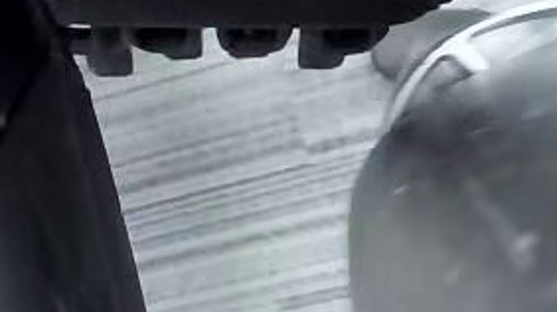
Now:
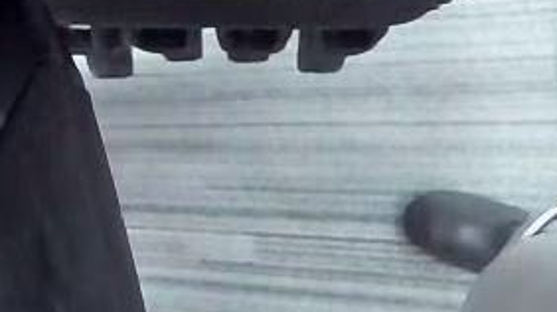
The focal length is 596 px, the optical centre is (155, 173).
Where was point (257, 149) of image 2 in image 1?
hidden
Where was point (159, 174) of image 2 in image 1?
out of view
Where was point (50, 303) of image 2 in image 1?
on the gripper
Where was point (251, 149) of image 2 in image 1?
hidden
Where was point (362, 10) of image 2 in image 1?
on the gripper
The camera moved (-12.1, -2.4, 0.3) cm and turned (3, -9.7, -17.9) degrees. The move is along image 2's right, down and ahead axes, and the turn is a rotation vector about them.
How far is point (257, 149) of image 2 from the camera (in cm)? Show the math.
Same point in image 1: hidden, so can't triangulate
Estimated depth ~ 57.9 cm
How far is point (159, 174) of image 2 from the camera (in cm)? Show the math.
Same point in image 1: out of view, so can't triangulate
Estimated depth ~ 61.4 cm
